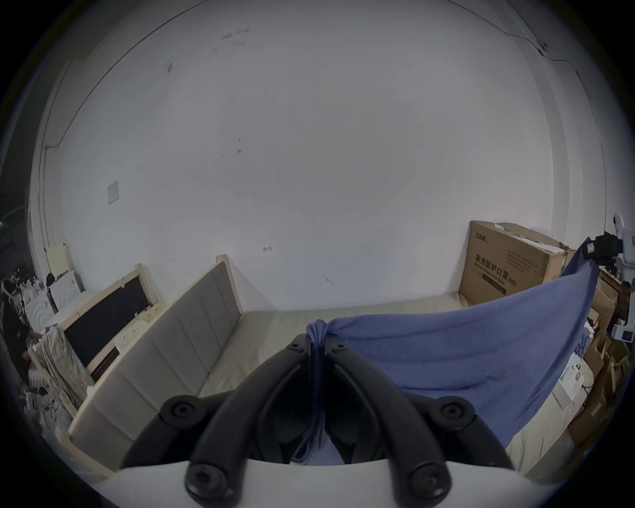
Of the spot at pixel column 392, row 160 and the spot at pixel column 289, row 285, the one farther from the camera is the spot at pixel column 289, row 285.
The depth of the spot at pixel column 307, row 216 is 94.6 centimetres.
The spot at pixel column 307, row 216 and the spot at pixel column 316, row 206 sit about 7.0 centimetres from each other.
